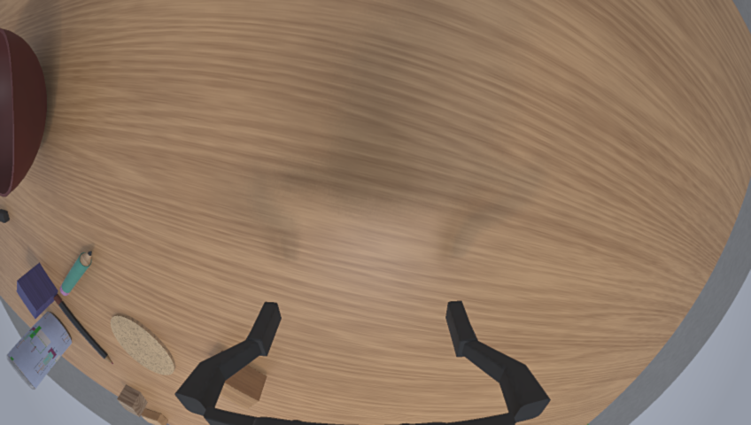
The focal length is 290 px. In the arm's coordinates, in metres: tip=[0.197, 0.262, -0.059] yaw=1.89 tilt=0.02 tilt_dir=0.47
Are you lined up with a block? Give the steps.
Block: pixel (244, 387)
Going straight down, the gripper lands at: (363, 276)
Offset right in the picture: about -0.106 m
Offset up in the picture: about -0.106 m
Picture right, in the arm's axes = (cos(yaw), sin(yaw)) = (cos(1.89), sin(1.89)) = (-0.314, 0.949)
Picture up, in the arm's axes = (-sin(yaw), cos(yaw)) = (-0.949, -0.314)
Move = offset right * picture right + offset up * picture up = -0.106 * (-0.314, 0.949) + (-0.106) * (-0.949, -0.314) = (0.134, -0.067) m
Target = tip + move = (0.197, 0.262) + (0.134, -0.067) = (0.331, 0.195) m
Distance to move = sqrt(0.134^2 + (-0.067)^2) = 0.150 m
Lined up (within 0.02 m)? 0.150 >= 0.02, so no
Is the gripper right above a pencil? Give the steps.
Pencil: pixel (81, 328)
Going straight down, the gripper lands at: (363, 276)
Offset right in the picture: about -0.385 m
Offset up in the picture: about -0.113 m
Picture right, in the arm's axes = (cos(yaw), sin(yaw)) = (cos(1.89), sin(1.89)) = (-0.314, 0.949)
Picture up, in the arm's axes = (-sin(yaw), cos(yaw)) = (-0.949, -0.314)
Move = offset right * picture right + offset up * picture up = -0.385 * (-0.314, 0.949) + (-0.113) * (-0.949, -0.314) = (0.228, -0.330) m
Target = tip + move = (0.197, 0.262) + (0.228, -0.330) = (0.425, -0.068) m
Distance to move = sqrt(0.228^2 + (-0.330)^2) = 0.401 m
Lined up (within 0.02 m)? 0.401 >= 0.02, so no
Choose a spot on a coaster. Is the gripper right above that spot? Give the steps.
Coaster: pixel (143, 344)
Going straight down, the gripper lands at: (363, 276)
Offset right in the picture: about -0.242 m
Offset up in the picture: about -0.101 m
Picture right, in the arm's axes = (cos(yaw), sin(yaw)) = (cos(1.89), sin(1.89)) = (-0.314, 0.949)
Picture up, in the arm's axes = (-sin(yaw), cos(yaw)) = (-0.949, -0.314)
Move = offset right * picture right + offset up * picture up = -0.242 * (-0.314, 0.949) + (-0.101) * (-0.949, -0.314) = (0.172, -0.198) m
Target = tip + move = (0.197, 0.262) + (0.172, -0.198) = (0.369, 0.064) m
Distance to move = sqrt(0.172^2 + (-0.198)^2) = 0.262 m
Lined up (within 0.02 m)? 0.262 >= 0.02, so no
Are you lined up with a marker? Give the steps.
Marker: pixel (76, 273)
Going straight down, the gripper lands at: (363, 276)
Offset right in the picture: about -0.284 m
Offset up in the picture: about -0.008 m
Picture right, in the arm's axes = (cos(yaw), sin(yaw)) = (cos(1.89), sin(1.89)) = (-0.314, 0.949)
Picture up, in the arm's axes = (-sin(yaw), cos(yaw)) = (-0.949, -0.314)
Move = offset right * picture right + offset up * picture up = -0.284 * (-0.314, 0.949) + (-0.008) * (-0.949, -0.314) = (0.097, -0.267) m
Target = tip + move = (0.197, 0.262) + (0.097, -0.267) = (0.294, -0.005) m
Distance to move = sqrt(0.097^2 + (-0.267)^2) = 0.284 m
Lined up (within 0.02 m)? 0.284 >= 0.02, so no
